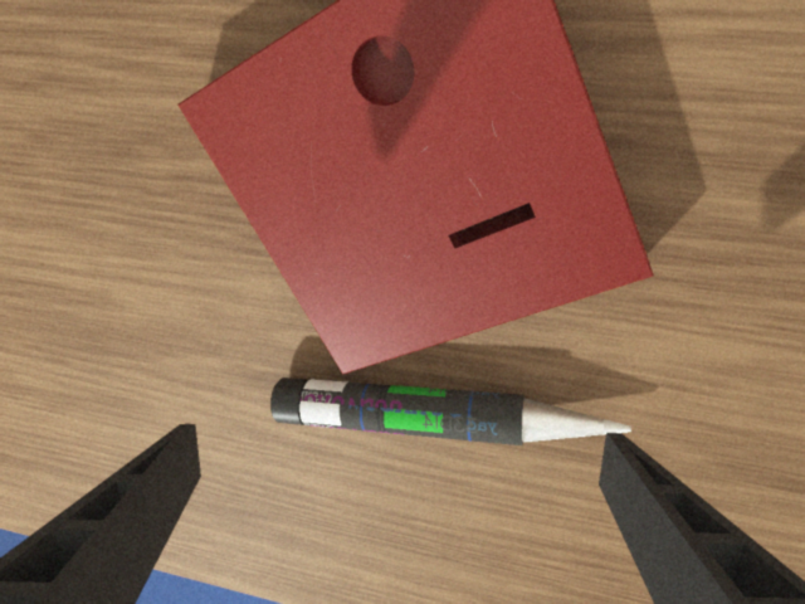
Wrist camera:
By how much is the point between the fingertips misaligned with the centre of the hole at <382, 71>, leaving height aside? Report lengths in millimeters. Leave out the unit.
83
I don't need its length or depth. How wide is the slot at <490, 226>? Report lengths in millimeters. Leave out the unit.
4
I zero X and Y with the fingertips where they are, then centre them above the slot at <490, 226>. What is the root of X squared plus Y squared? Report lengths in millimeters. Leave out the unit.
49
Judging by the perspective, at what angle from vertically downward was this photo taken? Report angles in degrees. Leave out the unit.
31
